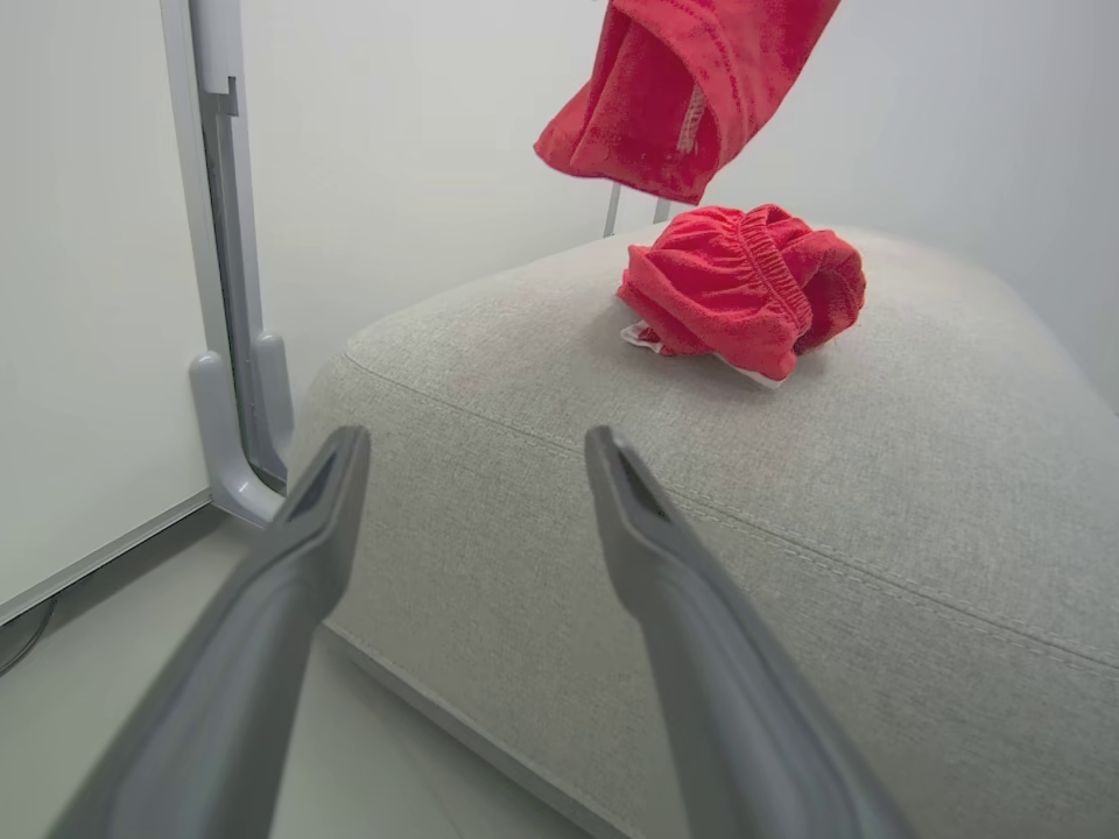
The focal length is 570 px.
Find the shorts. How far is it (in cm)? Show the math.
Pixel: (743, 284)
Endpoints: (629, 257), (858, 314)
Span in pixels = sqrt((858 - 629)**2 + (314 - 257)**2) = 236 px
Real span ~ 13.6 cm
Distance from the camera = focal length * real span / span in pixels = 570 * 13.6 / 236 = 32.8 cm
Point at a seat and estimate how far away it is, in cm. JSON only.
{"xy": [799, 501], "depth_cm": 26.8}
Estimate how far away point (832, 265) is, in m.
0.32
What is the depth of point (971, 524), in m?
0.25
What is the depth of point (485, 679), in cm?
36.4
